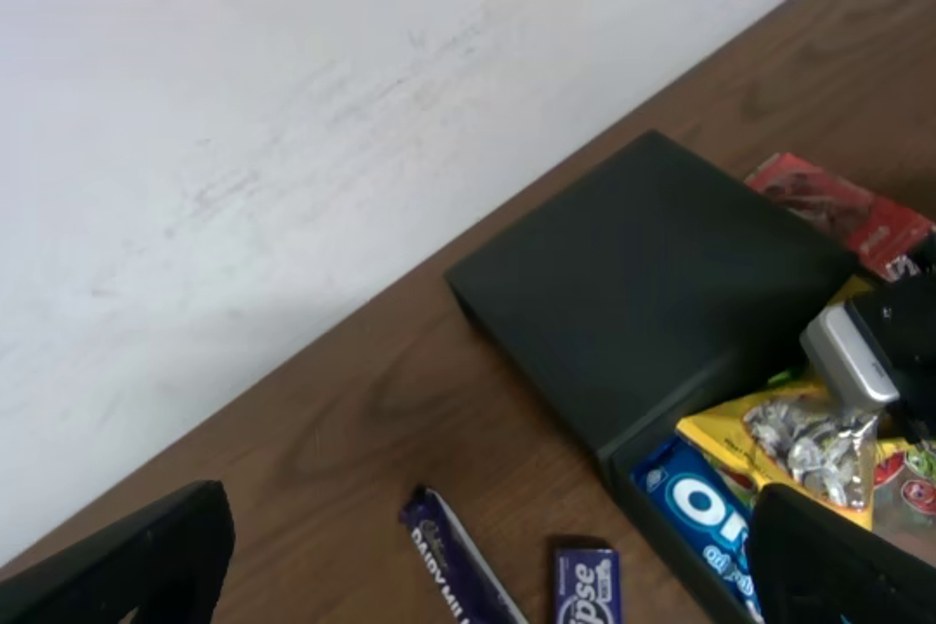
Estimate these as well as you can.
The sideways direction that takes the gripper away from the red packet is left.
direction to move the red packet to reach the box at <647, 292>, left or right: left
